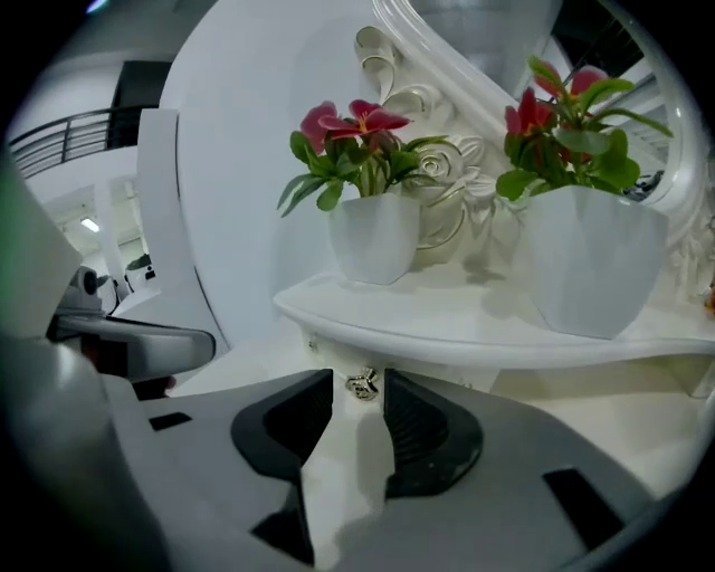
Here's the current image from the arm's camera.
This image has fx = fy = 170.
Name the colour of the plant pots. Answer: white
Which one is closer up, the point at (260,228) or the point at (329,311)? Answer in a sentence. Answer: Of the point at (260,228) and the point at (329,311), the lower depth value goes to the point at (329,311).
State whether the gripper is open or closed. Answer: open
Along the viewing direction, how far away is the raised shelf near (470,324)? Answer in a sentence. Answer: Seen from the camera, the raised shelf near (470,324) lies at a depth of 7.8 cm.
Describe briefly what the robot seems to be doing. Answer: reaching for a drawer knob
